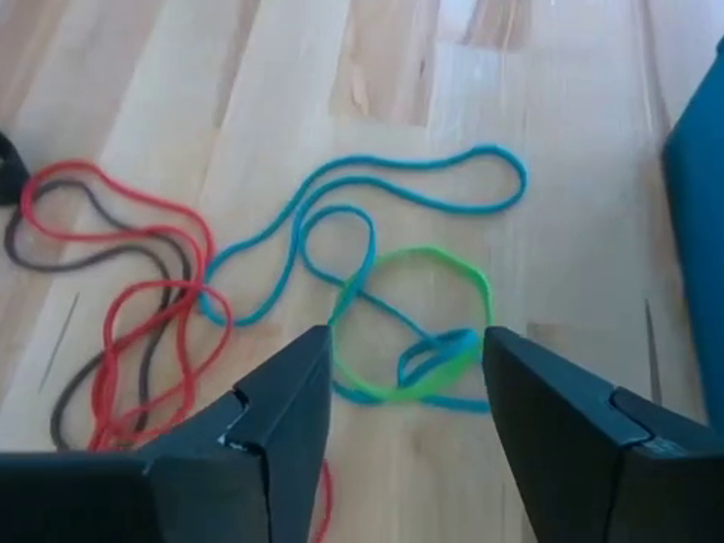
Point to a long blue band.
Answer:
(427,202)

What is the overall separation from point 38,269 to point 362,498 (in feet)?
0.478

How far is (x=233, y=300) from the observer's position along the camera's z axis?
18.1cm

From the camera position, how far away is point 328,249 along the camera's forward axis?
7.40 inches

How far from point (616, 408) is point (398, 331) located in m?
0.110

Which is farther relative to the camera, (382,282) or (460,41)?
(460,41)

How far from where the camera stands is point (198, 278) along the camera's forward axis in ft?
0.590

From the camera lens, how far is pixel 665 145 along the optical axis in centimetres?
20.0

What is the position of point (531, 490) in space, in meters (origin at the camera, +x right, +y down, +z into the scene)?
(0.030, 0.038, 0.085)

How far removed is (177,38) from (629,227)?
215 mm

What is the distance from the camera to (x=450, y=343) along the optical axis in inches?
6.78

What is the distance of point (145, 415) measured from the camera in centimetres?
16.6

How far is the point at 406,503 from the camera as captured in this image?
156 mm

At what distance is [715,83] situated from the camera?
15.6cm

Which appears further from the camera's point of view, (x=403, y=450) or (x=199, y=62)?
(x=199, y=62)

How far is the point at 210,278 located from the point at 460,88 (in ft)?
0.440

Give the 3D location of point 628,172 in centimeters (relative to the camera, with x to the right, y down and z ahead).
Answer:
(11.0, -4.1, 19.9)

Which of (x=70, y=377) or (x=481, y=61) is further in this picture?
(x=481, y=61)
